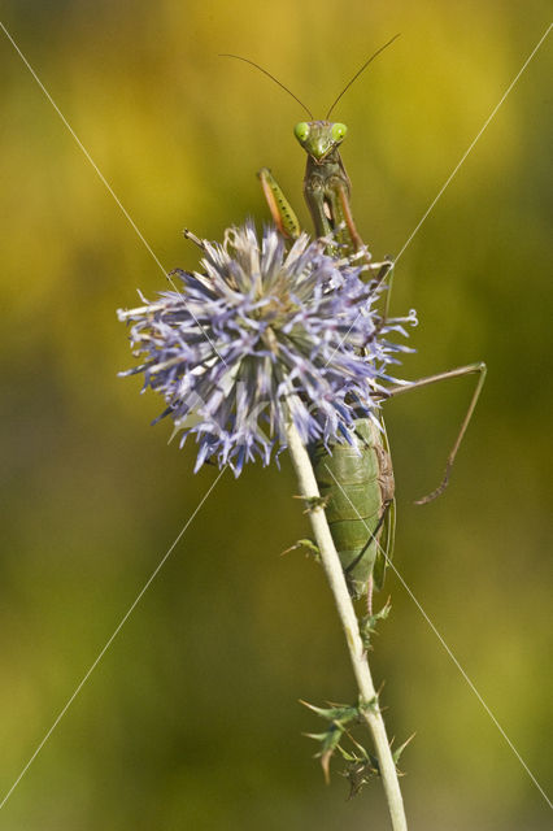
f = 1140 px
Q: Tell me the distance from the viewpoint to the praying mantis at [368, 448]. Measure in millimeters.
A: 161 millimeters.
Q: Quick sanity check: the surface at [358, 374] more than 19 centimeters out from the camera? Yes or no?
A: No.
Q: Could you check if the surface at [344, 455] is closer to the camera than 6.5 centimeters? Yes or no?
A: No.
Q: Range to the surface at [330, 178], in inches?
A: 7.0 inches.
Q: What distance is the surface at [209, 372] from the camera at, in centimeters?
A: 14.8 centimeters.
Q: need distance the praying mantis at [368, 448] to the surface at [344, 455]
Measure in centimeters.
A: 0.4 centimeters.
